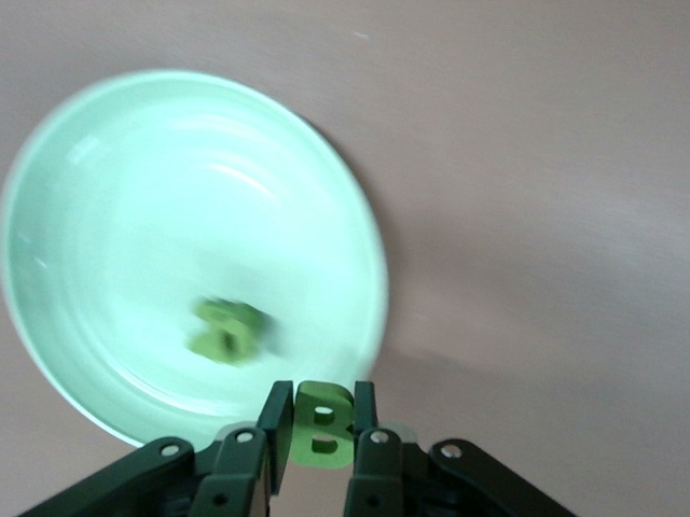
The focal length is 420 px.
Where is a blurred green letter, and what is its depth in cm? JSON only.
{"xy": [229, 329], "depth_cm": 21.0}
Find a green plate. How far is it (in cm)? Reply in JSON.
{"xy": [109, 214], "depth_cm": 22.6}
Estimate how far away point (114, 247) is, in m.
0.23
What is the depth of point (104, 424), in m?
0.23
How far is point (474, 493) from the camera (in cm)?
9.5
